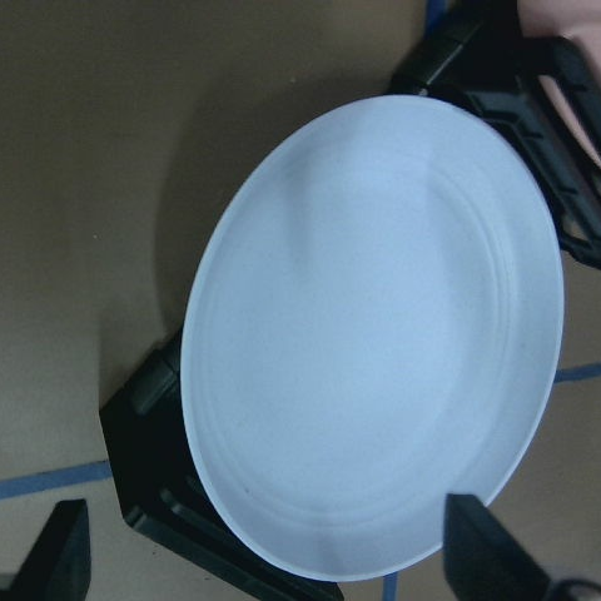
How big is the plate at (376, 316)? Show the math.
Actual span ~ 20.1 cm
Edge pixels: (293, 572), (448, 105)
Span in the image = sqrt((448 - 293)**2 + (572 - 105)**2) = 492 px
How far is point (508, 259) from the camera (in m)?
0.28
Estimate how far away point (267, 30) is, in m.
0.25
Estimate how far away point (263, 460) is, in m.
0.26
